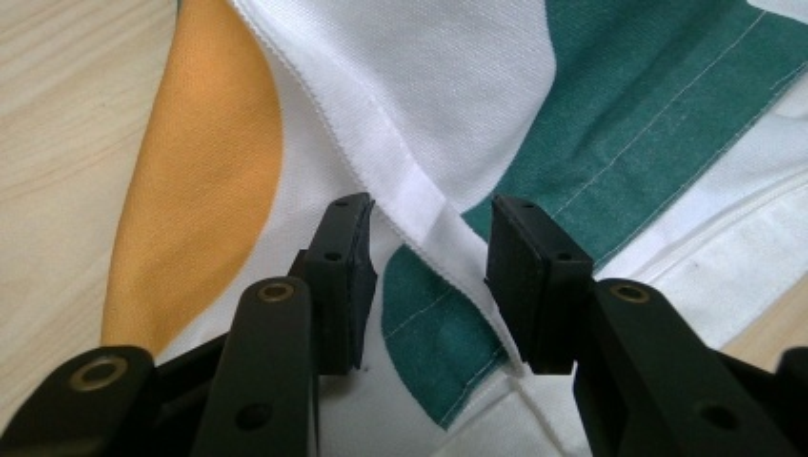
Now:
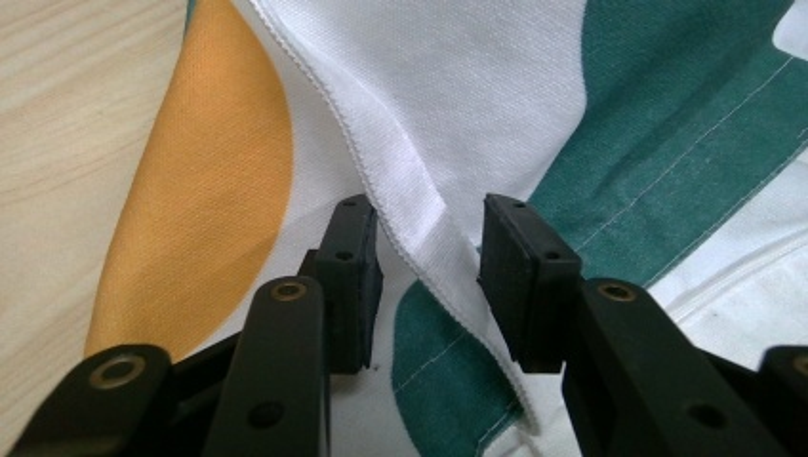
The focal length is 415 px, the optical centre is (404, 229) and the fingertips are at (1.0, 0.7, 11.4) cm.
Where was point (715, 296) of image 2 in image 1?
[696, 247]
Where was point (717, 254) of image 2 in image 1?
[697, 207]
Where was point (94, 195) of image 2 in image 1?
[103, 182]
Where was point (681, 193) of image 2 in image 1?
[658, 150]
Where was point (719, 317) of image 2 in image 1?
[700, 267]
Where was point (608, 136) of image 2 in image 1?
[582, 96]
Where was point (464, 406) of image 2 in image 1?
[451, 352]
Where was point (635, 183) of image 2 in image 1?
[614, 143]
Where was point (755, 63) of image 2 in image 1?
[728, 20]
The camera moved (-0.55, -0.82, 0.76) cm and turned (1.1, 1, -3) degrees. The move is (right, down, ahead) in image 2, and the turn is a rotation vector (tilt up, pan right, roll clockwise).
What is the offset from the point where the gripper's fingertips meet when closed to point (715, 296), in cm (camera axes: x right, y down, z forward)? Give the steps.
Same point in image 1: (696, 247)
Lens distortion: small
Without the rotation = (696, 247) rotated by (-1.1, -1, 3) degrees = (684, 270)
Parallax in x = 684 - 715 = -31 px
Pixels from centre = 684 - 404 = 280 px
Depth = (focal length * move right - pixels from centre * move ahead) / parallax = (415 * (-0.55) - 280 * 0.76) / (-31) = (-228.25 - 212.8) / (-31) = -441.05 / (-31) = 14.2 cm
Right of the camera ≈ 10.8 cm
Down from the camera ≈ 2.3 cm
From the fingertips = (right, down, depth) - fingertips = (10.8, 2.3, 14.2) - (1.0, 0.7, 11.4) = (9.8, 1.6, 2.8) cm
Between the fingers? no
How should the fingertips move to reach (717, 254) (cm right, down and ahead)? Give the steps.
Same point in image 1: (697, 207)
Lens distortion: small
Without the rotation = (697, 207) rotated by (-1.1, -1, 3) degrees = (687, 230)
Parallax in x = 687 - 717 = -30 px
Pixels from centre = 687 - 404 = 283 px
Depth = (focal length * move right - pixels from centre * move ahead) / parallax = (415 * (-0.55) - 283 * 0.76) / (-30) = (-228.25 - 215.08) / (-30) = -443.33 / (-30) = 14.8 cm
Right of the camera = (x - centre x) * depth / focal length = (717 - 404) * 14.8 / 415 = 11.2 cm
Down from the camera = (y - centre y) * depth / focal length = (254 - 229) * 14.8 / 415 = 0.9 cm
From the fingertips = (right, down, depth) - fingertips = (11.2, 0.9, 14.8) - (1.0, 0.7, 11.4) = (10.2, 0.2, 3.4) cm
Between the fingers? no
